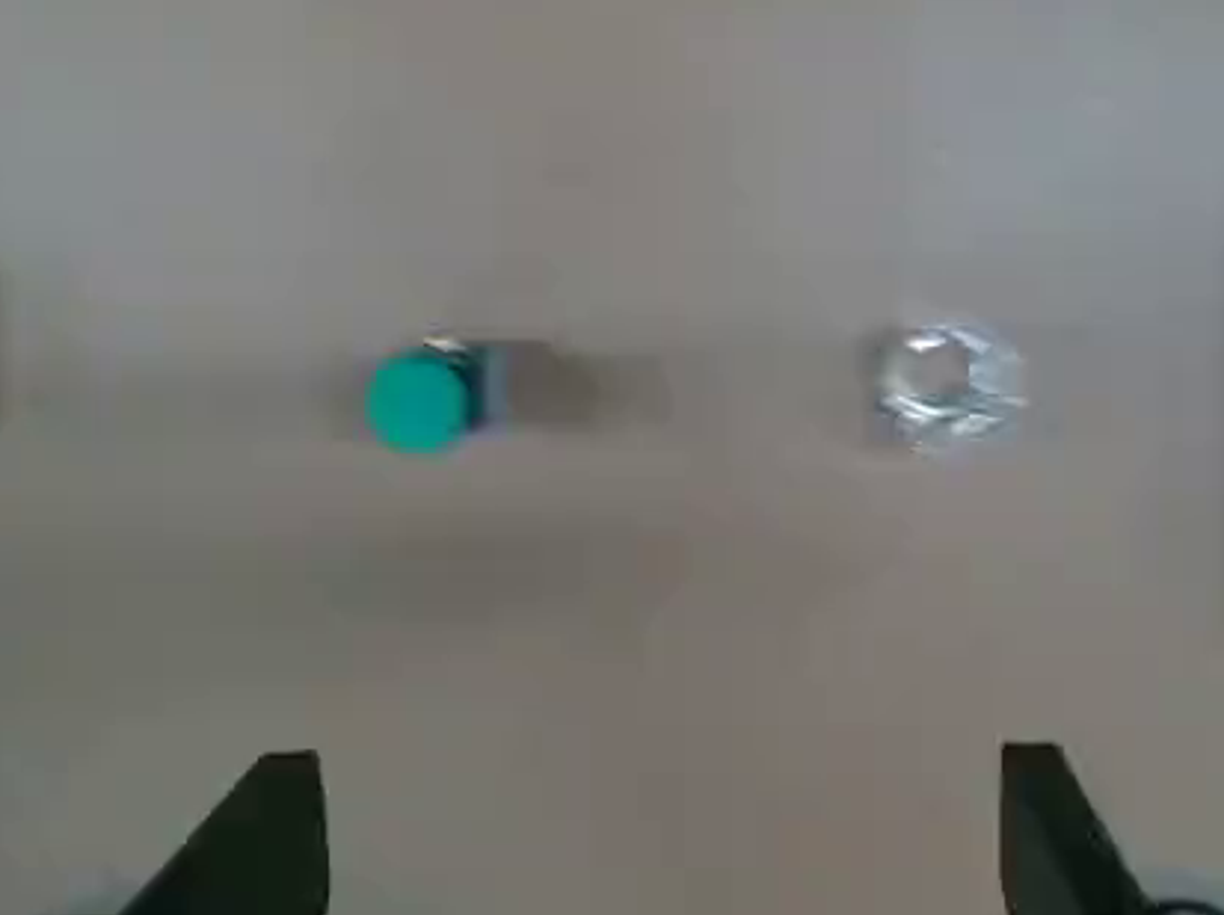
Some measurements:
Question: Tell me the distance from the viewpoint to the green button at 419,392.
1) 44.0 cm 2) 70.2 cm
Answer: 1

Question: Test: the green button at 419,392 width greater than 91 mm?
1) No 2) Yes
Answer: 1

